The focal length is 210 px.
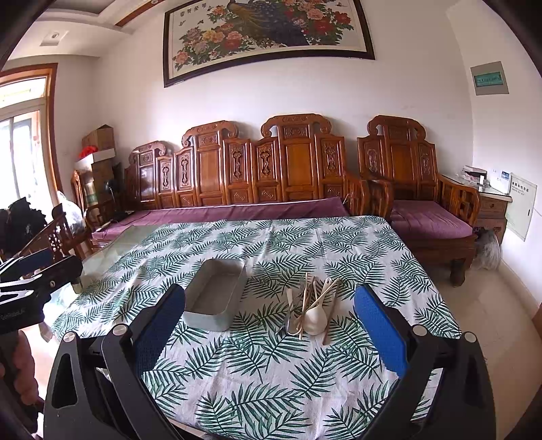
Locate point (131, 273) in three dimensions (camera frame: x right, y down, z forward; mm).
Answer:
(-487, 159, 609)

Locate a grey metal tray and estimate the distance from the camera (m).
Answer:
(207, 321), 0.380 m

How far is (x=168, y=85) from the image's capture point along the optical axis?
138.6cm

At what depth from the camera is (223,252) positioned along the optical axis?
27.63 inches

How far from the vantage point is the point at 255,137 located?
150.5 centimetres

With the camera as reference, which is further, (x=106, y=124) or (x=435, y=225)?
(x=106, y=124)

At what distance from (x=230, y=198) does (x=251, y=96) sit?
32.77 inches

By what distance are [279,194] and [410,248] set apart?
970mm

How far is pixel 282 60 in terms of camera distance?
4.015 ft

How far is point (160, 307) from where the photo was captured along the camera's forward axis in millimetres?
85

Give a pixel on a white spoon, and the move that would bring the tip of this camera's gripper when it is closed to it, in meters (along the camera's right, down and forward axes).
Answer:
(315, 323), offset (0.088, 0.147, 0.239)

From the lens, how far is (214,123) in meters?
1.47

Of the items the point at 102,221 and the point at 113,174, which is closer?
the point at 102,221

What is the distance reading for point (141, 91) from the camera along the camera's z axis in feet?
4.75

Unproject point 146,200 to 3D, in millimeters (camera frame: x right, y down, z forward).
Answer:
(-1187, -267, 1753)

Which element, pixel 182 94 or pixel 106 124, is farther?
pixel 106 124

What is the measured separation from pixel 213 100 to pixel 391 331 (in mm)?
1817

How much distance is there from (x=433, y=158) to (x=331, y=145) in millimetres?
872

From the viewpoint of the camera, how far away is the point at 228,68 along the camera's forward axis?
1.30m
